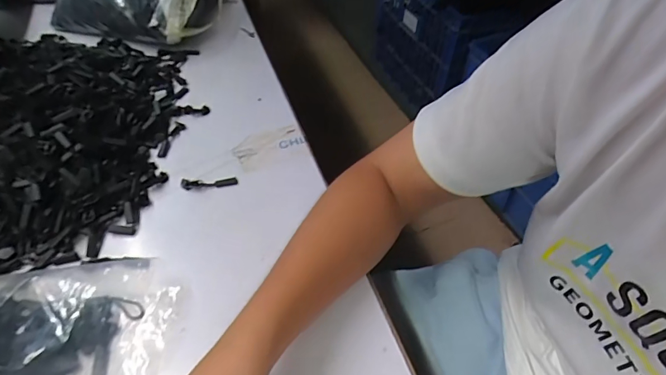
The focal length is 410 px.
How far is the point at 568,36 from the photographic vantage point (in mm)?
229

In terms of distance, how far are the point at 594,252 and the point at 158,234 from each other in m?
0.382

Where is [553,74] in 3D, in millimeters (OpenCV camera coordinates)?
(129, -66, 237)

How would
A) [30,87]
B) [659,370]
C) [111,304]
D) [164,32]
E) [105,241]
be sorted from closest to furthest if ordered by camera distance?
[659,370], [111,304], [105,241], [30,87], [164,32]

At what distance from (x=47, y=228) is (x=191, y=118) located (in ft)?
0.667

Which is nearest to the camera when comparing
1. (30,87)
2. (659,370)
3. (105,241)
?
(659,370)

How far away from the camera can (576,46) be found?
8.77 inches

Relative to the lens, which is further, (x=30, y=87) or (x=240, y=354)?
(x=30, y=87)

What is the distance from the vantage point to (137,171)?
456 mm

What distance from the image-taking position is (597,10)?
21.8 centimetres

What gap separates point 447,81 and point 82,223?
4.392 ft

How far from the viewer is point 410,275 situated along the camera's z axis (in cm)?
50.7

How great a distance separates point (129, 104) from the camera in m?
0.512

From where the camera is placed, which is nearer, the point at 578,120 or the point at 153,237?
the point at 578,120

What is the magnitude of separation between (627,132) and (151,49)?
2.016 feet

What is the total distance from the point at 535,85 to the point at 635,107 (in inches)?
2.16

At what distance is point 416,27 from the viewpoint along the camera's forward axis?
1598 mm

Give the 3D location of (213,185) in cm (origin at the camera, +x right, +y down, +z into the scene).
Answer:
(-13.3, -0.2, 45.2)

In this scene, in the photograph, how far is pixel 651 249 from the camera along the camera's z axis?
0.232 meters

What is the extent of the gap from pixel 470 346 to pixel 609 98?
29.5 centimetres

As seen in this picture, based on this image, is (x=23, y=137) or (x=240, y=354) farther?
(x=23, y=137)

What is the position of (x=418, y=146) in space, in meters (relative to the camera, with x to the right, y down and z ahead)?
(0.069, -0.033, 0.325)

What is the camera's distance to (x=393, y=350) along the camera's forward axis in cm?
33.2
